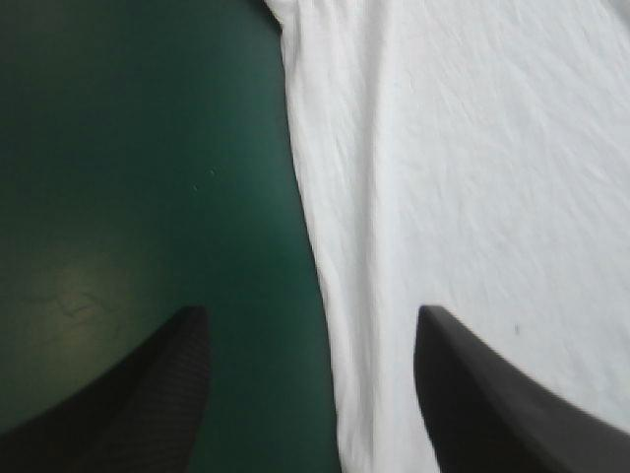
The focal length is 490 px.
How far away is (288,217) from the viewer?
28.3 centimetres

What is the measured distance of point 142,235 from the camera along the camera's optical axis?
279 mm

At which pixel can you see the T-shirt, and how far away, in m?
[463,176], 0.286 m

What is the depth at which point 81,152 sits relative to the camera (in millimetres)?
280

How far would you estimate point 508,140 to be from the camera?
28.8 cm

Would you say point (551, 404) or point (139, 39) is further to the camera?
point (139, 39)

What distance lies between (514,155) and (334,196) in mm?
109

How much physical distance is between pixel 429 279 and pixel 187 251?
141 millimetres

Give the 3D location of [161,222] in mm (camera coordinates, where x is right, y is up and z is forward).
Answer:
(-86, -6, 280)

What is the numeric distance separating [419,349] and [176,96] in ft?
0.731

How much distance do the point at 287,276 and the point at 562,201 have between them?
0.167m

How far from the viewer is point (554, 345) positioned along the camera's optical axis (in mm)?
283

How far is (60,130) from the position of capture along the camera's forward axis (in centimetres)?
28.0

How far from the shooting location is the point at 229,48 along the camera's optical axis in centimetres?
28.7

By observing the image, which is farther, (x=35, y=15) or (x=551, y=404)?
(x=35, y=15)

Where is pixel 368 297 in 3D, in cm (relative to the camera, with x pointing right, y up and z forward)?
(3.3, -4.9, 28.1)

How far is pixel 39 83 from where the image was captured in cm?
28.1
